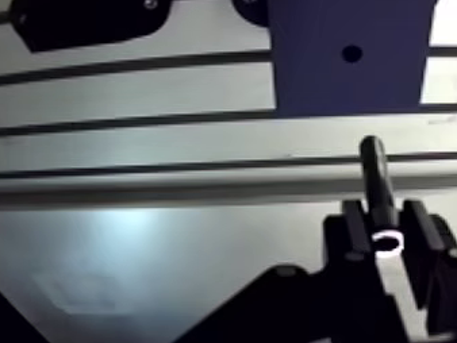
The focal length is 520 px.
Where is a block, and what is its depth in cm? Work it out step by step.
Position in the image: (349, 37)
Endpoints: (266, 22), (433, 16)
Apparent span = sqrt((433 - 266)^2 + (22 - 16)^2) = 167 px
True span ≈ 7.4 cm
Distance = focal length * true span / apparent span = 520 * 7.4 / 167 = 23.0 cm
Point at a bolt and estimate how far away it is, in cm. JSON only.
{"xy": [373, 173], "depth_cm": 18.4}
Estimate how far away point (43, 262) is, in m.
0.477
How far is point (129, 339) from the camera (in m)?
0.614
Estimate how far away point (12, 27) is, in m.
0.292
